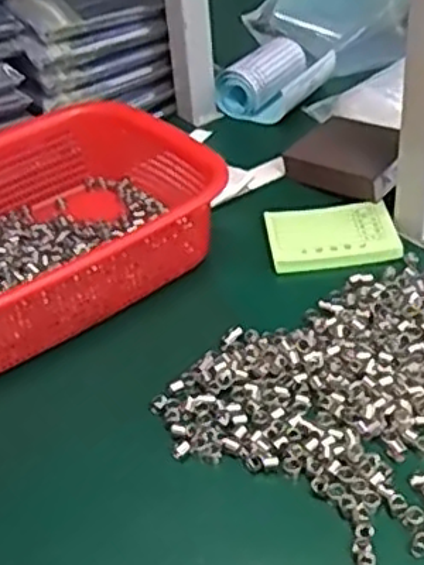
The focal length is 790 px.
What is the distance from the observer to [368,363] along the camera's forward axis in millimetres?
498

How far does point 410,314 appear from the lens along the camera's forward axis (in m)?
0.528

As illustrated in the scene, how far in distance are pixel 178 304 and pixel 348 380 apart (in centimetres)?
15.0

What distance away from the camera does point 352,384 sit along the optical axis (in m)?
0.488

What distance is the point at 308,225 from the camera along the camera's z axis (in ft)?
2.085

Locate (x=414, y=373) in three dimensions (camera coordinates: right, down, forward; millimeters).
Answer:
(124, 56, 488)

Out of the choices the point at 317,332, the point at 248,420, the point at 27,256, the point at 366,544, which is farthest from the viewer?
the point at 27,256

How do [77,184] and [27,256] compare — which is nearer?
[27,256]

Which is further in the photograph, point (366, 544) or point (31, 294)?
point (31, 294)

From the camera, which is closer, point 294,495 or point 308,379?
point 294,495

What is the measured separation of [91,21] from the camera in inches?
29.32

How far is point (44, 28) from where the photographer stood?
72.2 centimetres

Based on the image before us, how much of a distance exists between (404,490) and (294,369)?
108 millimetres

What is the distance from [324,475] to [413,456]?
52mm

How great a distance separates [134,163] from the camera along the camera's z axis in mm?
733

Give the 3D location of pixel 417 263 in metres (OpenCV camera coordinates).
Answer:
(0.151, -0.013, 0.591)

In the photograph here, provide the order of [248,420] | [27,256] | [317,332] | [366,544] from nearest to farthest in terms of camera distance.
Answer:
1. [366,544]
2. [248,420]
3. [317,332]
4. [27,256]

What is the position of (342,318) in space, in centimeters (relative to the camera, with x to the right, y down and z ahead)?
(8.8, 2.5, 54.0)

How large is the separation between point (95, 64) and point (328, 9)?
31.6cm

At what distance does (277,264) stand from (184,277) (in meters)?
0.072

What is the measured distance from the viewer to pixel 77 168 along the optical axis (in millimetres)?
709

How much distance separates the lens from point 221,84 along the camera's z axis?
0.834 m

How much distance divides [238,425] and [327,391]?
60 millimetres
